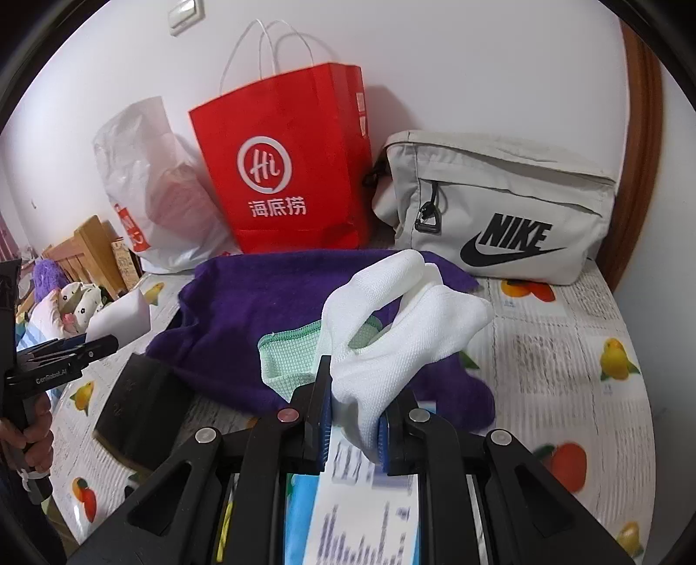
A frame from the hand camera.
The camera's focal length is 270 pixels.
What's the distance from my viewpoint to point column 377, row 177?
Around 373 millimetres.
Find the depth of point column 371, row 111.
I'd say 343 millimetres.
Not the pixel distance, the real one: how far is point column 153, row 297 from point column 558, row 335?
Roughly 641 millimetres in a straight line.
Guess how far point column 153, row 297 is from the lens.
Around 400 millimetres.
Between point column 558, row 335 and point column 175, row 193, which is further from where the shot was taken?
Point column 175, row 193, it's more distant.
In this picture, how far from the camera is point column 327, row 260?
Somewhere near 355 millimetres.
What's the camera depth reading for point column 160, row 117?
Close to 264 millimetres.
